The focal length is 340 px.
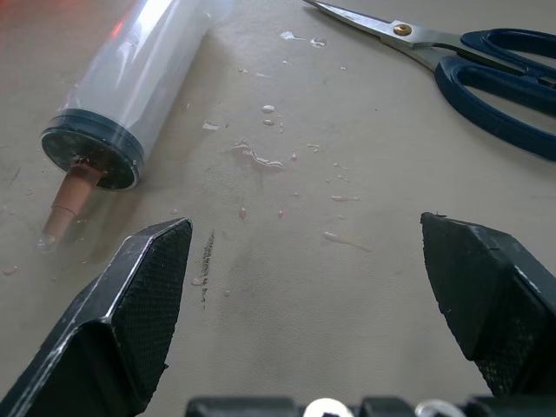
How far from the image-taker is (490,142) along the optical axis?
16.2cm

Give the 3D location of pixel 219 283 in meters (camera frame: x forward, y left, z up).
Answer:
(0.125, 0.020, -0.028)

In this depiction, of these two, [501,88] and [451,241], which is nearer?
[451,241]

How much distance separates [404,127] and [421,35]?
0.076 metres

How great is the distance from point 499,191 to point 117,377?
6.15 inches

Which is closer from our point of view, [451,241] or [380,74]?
[451,241]

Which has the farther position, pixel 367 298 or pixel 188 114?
pixel 188 114

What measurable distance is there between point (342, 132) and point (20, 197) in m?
0.143

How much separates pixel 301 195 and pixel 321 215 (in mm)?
13

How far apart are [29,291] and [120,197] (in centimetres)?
4.6

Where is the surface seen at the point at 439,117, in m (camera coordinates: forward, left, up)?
(0.172, -0.084, 0.046)

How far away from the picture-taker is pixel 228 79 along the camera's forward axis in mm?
186

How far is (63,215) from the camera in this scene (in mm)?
120

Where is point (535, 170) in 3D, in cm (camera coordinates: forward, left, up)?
(15.2, -11.8, 1.7)

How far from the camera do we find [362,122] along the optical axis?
0.170 m

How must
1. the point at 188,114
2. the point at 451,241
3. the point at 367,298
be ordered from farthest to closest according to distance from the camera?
the point at 188,114 → the point at 367,298 → the point at 451,241

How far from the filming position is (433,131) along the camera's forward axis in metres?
0.166

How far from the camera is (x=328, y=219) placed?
0.140 m

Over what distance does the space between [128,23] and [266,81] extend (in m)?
0.072

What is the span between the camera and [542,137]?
0.503 ft

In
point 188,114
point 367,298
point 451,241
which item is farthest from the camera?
point 188,114

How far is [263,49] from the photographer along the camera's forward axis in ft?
0.665

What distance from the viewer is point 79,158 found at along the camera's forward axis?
12.6 centimetres
